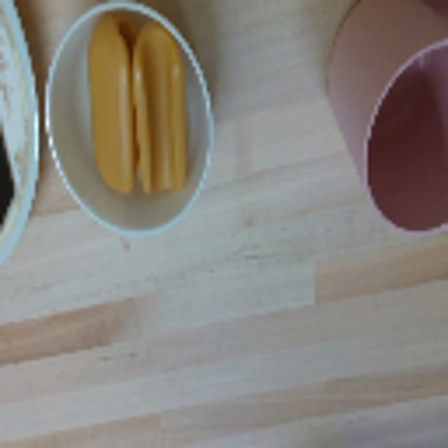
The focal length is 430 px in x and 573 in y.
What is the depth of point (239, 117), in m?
0.33
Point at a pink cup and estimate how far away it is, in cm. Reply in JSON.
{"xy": [390, 68], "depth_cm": 23.5}
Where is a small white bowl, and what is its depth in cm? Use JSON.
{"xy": [68, 113], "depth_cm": 30.3}
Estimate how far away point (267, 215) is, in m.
0.36
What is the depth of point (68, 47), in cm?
28.3
